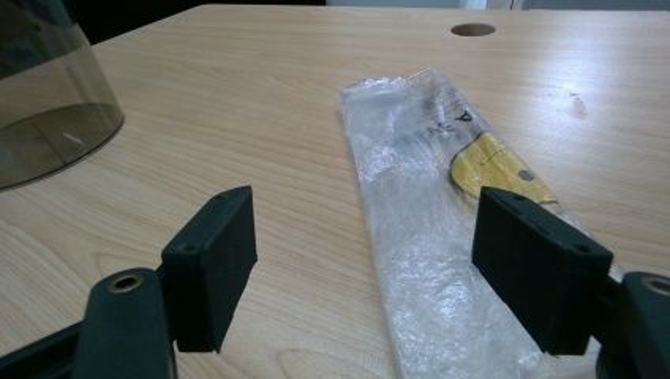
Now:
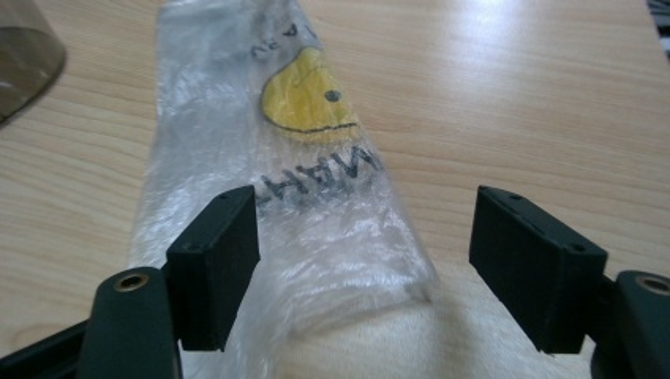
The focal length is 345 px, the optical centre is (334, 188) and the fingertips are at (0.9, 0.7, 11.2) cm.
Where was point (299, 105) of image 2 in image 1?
[495, 181]
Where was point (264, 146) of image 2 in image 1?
[472, 214]
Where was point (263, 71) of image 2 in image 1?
[446, 149]
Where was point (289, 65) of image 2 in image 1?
[471, 146]
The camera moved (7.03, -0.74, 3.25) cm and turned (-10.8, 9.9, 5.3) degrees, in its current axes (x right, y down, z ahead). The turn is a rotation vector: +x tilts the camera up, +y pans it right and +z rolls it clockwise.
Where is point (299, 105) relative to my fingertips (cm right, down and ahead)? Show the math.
Match in image 1: (495, 181)
Lens distortion: small
Corrected for the turn = (495, 181) rotated by (10.8, -9.9, -5.3) degrees = (426, 106)
Disparity in x = 426 − 299 = 127 px
Pixels from centre = 426 − 334 = 92 px
Depth = (focal length × move right − pixels from centre × move ahead) ÷ disparity = (345 × 7.03 − 92 × 3.25) ÷ 127 = (2425.35 − 299) ÷ 127 = 2126.35 ÷ 127 = 16.7 cm
Right of the camera = (x − centre x) × depth ÷ focal length = (299 − 334) × 16.7 ÷ 345 = -1.7 cm
Down from the camera = (y − centre y) × depth ÷ focal length = (105 − 188) × 16.7 ÷ 345 = -4.0 cm
From the fingertips = (right, down, depth) − fingertips = (-1.7, -4.0, 16.7) − (0.9, 0.7, 11.2) = (-2.6, -4.7, 5.5) cm
Would the fingertips close on that exact spot? no
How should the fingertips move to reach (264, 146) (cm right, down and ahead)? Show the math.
Match in image 1: (472, 214)
Lens distortion: small
Corrected for the turn = (472, 214) rotated by (10.8, -9.9, -5.3) degrees = (406, 139)
Disparity in x = 406 − 264 = 142 px
Pixels from centre = 406 − 334 = 72 px
Depth = (focal length × move right − pixels from centre × move ahead) ÷ disparity = (345 × 7.03 − 72 × 3.25) ÷ 142 = (2425.35 − 234) ÷ 142 = 2191.35 ÷ 142 = 15.4 cm
Right of the camera = (x − centre x) × depth ÷ focal length = (264 − 334) × 15.4 ÷ 345 = -3.1 cm
Down from the camera = (y − centre y) × depth ÷ focal length = (146 − 188) × 15.4 ÷ 345 = -1.9 cm
From the fingertips = (right, down, depth) − fingertips = (-3.1, -1.9, 15.4) − (0.9, 0.7, 11.2) = (-4.0, -2.6, 4.2) cm
Would the fingertips close on that exact spot? no
